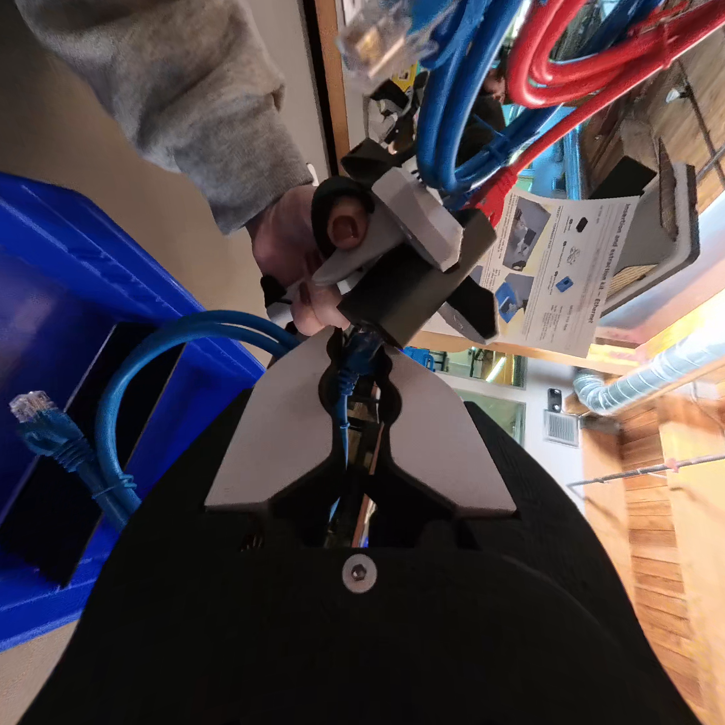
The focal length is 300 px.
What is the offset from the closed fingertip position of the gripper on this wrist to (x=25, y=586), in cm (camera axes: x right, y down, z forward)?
(-21.2, 14.9, 4.8)

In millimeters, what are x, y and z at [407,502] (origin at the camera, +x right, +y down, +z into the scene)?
(10, 32, 70)

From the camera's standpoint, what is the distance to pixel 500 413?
4126 mm

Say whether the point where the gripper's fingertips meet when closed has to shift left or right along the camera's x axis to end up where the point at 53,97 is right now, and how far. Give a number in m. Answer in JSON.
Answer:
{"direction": "left", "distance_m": 0.207}

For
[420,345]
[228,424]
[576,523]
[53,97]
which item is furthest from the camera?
[420,345]

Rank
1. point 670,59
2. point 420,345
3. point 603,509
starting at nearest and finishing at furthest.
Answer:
point 670,59
point 420,345
point 603,509

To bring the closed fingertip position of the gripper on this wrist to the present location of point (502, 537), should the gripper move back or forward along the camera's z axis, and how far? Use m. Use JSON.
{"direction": "back", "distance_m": 0.086}

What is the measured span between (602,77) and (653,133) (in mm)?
6216

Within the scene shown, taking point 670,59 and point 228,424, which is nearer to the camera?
point 228,424

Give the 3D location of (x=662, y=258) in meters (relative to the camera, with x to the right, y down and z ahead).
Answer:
(0.512, -0.178, 0.520)

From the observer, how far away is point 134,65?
14.9 cm

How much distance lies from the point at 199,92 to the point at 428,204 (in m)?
0.150

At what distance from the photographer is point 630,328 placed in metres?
2.729

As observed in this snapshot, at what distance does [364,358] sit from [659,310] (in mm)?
3365

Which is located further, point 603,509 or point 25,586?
point 603,509

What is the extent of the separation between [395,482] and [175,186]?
1.209ft

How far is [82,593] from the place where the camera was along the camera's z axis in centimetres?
20.6

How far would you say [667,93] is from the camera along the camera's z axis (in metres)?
3.955

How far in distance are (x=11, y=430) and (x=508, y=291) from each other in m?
0.689

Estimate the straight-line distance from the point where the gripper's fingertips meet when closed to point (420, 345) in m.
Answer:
0.476

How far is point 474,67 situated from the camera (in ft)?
0.240

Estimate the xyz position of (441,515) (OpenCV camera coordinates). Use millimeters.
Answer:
(17, 32, 64)

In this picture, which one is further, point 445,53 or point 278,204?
point 278,204

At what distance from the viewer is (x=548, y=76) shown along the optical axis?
0.096 m

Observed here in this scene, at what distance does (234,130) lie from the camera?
0.564 ft

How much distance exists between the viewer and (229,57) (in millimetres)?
161

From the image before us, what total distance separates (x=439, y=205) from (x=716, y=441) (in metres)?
3.668
